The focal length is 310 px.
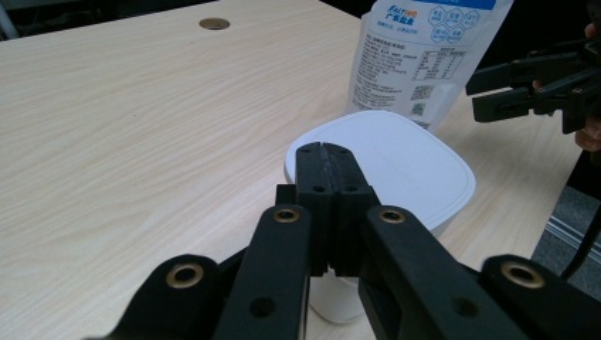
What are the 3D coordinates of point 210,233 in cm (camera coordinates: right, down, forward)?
(-7.0, 4.9, 23.8)

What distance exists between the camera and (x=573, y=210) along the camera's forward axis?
4.019ft

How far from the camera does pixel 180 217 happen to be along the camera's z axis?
0.245m

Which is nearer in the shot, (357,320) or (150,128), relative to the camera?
(357,320)

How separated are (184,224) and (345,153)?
0.170 meters

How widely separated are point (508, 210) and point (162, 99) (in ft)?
1.235

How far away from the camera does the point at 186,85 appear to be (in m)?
0.369

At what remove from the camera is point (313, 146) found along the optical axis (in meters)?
0.130

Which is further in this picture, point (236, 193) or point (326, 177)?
point (236, 193)

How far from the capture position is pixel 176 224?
0.240 m

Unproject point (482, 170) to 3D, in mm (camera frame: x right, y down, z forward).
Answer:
(194, 0, 326)

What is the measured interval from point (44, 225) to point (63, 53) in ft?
0.897

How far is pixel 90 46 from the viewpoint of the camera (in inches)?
16.04

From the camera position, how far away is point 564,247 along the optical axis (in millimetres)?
1097

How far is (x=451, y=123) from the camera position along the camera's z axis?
1.245 ft

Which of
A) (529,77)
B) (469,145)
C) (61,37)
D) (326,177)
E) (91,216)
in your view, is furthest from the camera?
(61,37)

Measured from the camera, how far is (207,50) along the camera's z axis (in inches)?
17.10

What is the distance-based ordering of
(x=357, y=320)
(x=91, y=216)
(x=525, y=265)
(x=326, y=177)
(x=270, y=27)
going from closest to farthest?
(x=525, y=265) < (x=326, y=177) < (x=357, y=320) < (x=91, y=216) < (x=270, y=27)

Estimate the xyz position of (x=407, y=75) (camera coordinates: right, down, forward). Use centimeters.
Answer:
(9.1, -8.0, 26.0)

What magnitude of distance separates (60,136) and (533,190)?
47.2 centimetres

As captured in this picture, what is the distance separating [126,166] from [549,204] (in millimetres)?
405

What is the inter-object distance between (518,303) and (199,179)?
0.255 m

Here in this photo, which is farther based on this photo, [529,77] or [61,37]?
[61,37]
